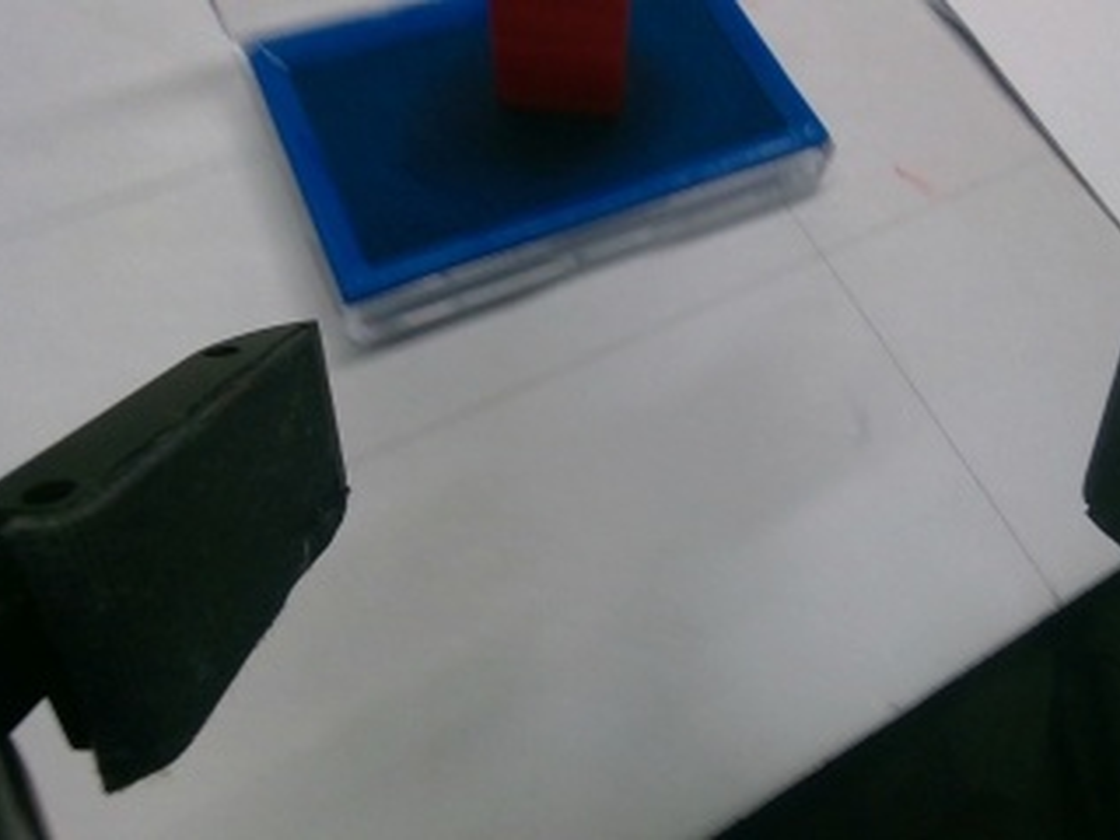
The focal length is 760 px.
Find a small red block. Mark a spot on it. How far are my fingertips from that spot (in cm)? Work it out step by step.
Where the fingertips would meet: at (695, 387), depth ≈ 10.8 cm
Small red block: at (561, 54), depth ≈ 18.4 cm
Ahead = object depth - fingertip depth = 18.4 - 10.8 = 7.6 cm
Right of the fingertips ≈ -2.9 cm
Down from the fingertips ≈ -8.4 cm
Total distance = √(ahead² + right² + down²) = √(7.6² + (-2.9)² + (-8.4)²) = 11.7 cm
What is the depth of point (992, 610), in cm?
17.9
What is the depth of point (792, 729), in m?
0.16
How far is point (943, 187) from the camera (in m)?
0.22
